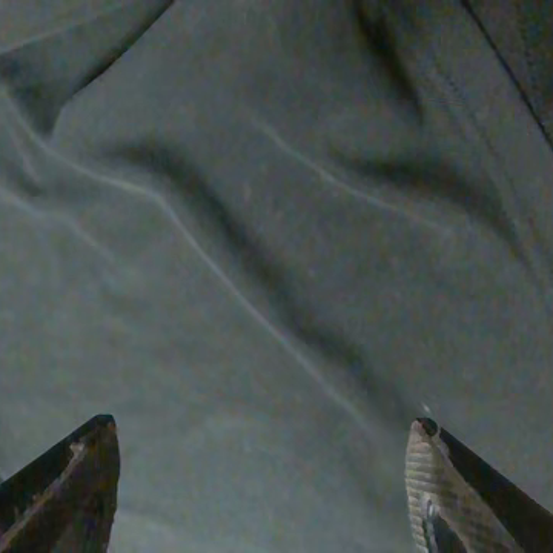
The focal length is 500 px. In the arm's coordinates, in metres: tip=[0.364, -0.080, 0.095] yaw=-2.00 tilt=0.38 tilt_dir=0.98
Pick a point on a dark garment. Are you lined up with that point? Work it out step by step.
Dark garment: pixel (243, 221)
Where the gripper would land: (369, 272)
Error right in the image ≈ -0.052 m
Error up in the image ≈ 0.013 m
Image right, in the arm's axes = (cos(yaw), sin(yaw)) = (cos(-2.00), sin(-2.00)) = (-0.416, -0.909)
Image up, in the arm's axes = (-sin(yaw), cos(yaw)) = (0.909, -0.416)
Move = error right × image right + error up × image up = -0.052 × (-0.416, -0.909) + 0.013 × (0.909, -0.416) = (0.033, 0.042) m
Target = tip + move = (0.364, -0.080) + (0.033, 0.042) = (0.397, -0.038) m
Length of the move = √(0.033² + 0.042²) = 0.053 m
Lined up (within 0.02 m)? 0.053 ≥ 0.02, so no
